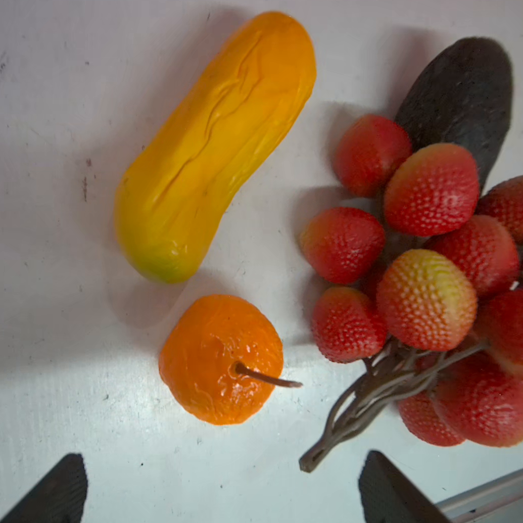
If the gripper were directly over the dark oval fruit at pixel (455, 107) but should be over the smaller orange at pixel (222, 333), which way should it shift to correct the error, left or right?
left
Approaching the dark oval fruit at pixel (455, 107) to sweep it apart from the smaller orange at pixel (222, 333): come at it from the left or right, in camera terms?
left
